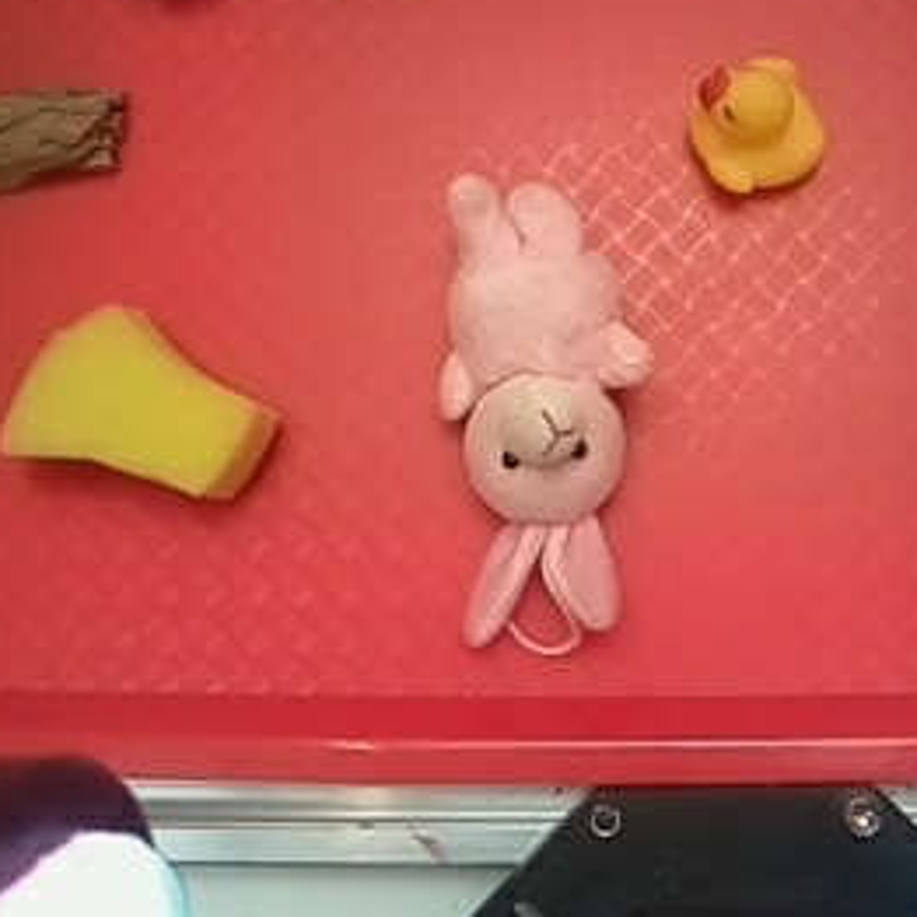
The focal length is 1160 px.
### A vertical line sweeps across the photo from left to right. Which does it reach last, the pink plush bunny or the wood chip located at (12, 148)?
The pink plush bunny

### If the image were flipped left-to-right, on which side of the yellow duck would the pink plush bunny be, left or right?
Right

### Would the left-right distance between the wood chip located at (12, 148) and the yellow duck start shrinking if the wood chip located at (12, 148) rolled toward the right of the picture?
Yes

